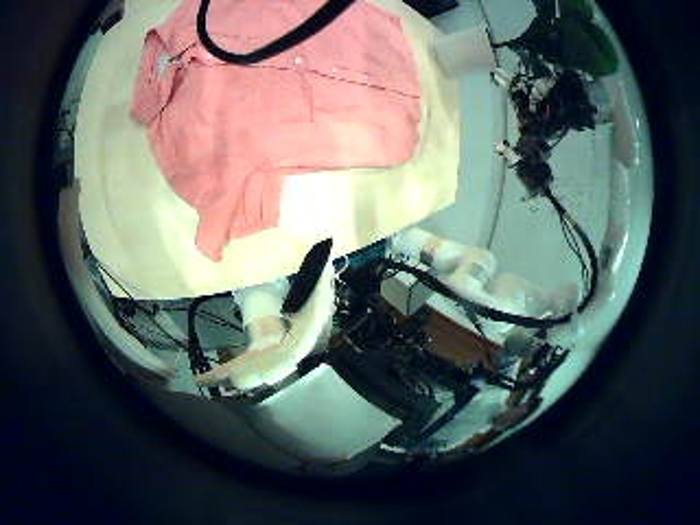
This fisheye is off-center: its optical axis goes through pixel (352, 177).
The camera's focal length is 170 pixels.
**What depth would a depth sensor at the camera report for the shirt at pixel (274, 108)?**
24.7 cm

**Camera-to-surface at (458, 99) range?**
60.4 cm

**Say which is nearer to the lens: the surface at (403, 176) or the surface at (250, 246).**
the surface at (250, 246)

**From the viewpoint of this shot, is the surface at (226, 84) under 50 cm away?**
yes

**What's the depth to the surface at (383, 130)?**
38.0 cm

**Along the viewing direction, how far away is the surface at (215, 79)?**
17.8 cm

